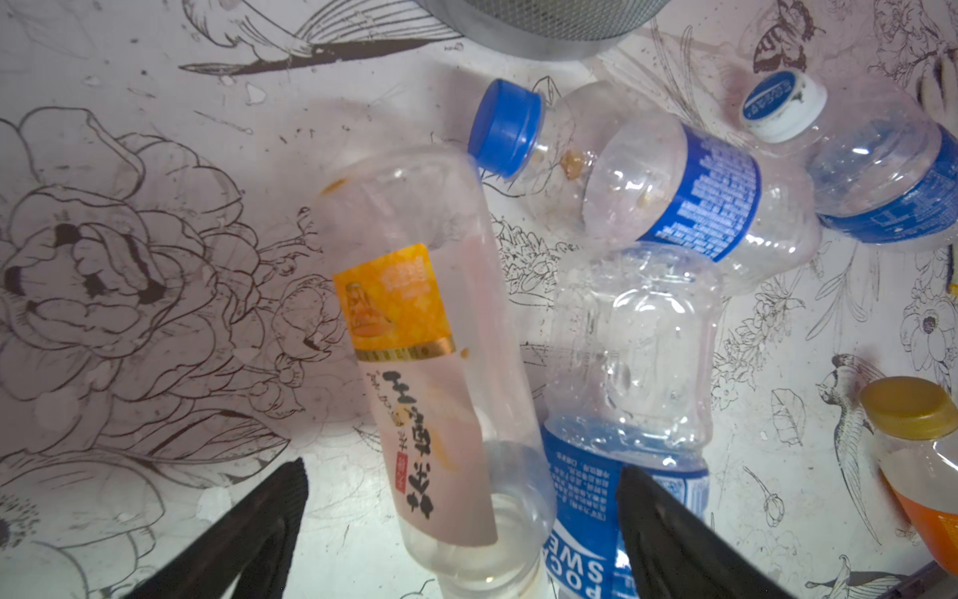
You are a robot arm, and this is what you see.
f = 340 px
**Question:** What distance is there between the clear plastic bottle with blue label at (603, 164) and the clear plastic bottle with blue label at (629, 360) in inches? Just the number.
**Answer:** 2.8

